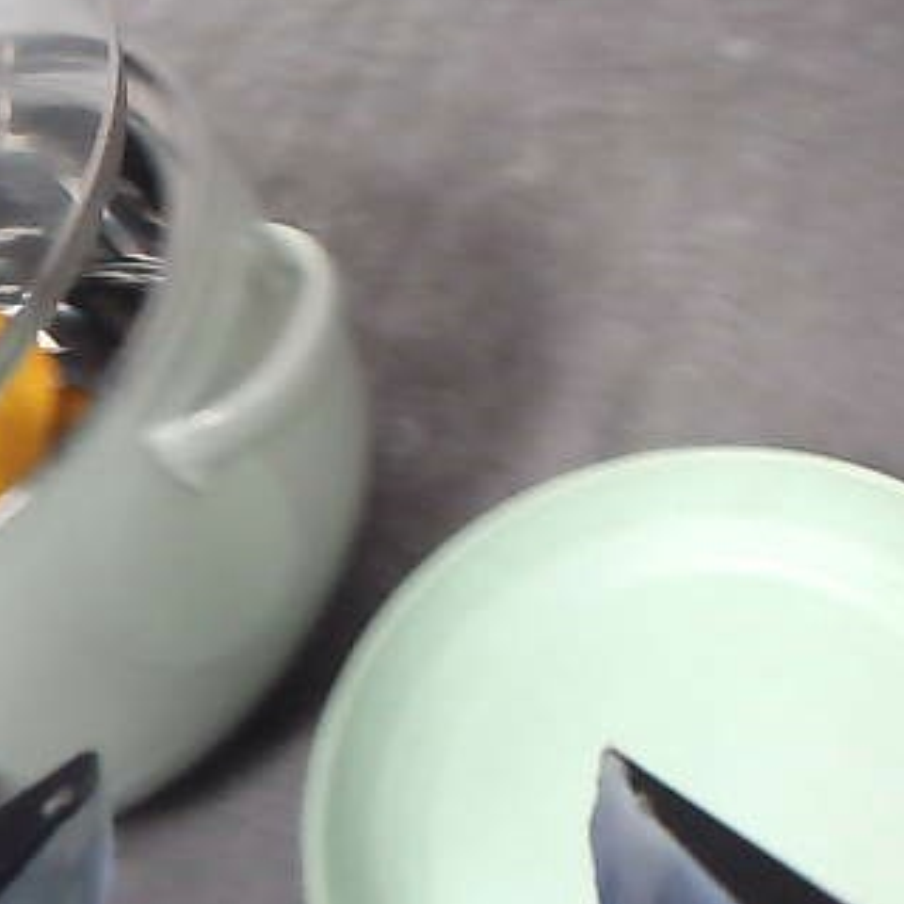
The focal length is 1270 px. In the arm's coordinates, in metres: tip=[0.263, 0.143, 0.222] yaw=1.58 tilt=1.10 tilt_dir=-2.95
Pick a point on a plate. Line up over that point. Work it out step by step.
Plate: pixel (758, 769)
Spot straight below the gripper: below the picture
Offset right in the picture ≈ 0.043 m
Offset up in the picture ≈ 0.099 m
Picture right, in the arm's axes = (cos(yaw), sin(yaw)) = (cos(1.58), sin(1.58)) = (-0.009, 1.000)
Picture up, in the arm's axes = (-sin(yaw), cos(yaw)) = (-1.000, -0.009)
Move = offset right · picture right + offset up · picture up = 0.043 · (-0.009, 1.000) + 0.099 · (-1.000, -0.009) = (-0.099, 0.042) m
Goal = tip + move = (0.263, 0.143) + (-0.099, 0.042) = (0.164, 0.185) m
Distance to move = √((-0.099)² + 0.042²) = 0.108 m
Lined up before the move (within 0.02 m)? 0.108 ≥ 0.02, so no
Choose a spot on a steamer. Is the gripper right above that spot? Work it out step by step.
Steamer: pixel (218, 569)
Spot straight below the gripper: below the picture
Offset right in the picture ≈ -0.083 m
Offset up in the picture ≈ 0.147 m
Picture right, in the arm's axes = (cos(yaw), sin(yaw)) = (cos(1.58), sin(1.58)) = (-0.009, 1.000)
Picture up, in the arm's axes = (-sin(yaw), cos(yaw)) = (-1.000, -0.009)
Move = offset right · picture right + offset up · picture up = -0.083 · (-0.009, 1.000) + 0.147 · (-1.000, -0.009) = (-0.146, -0.084) m
Goal = tip + move = (0.263, 0.143) + (-0.146, -0.084) = (0.117, 0.059) m
Distance to move = √((-0.146)² + (-0.084)²) = 0.168 m
Lined up (within 0.02 m)? 0.168 ≥ 0.02, so no
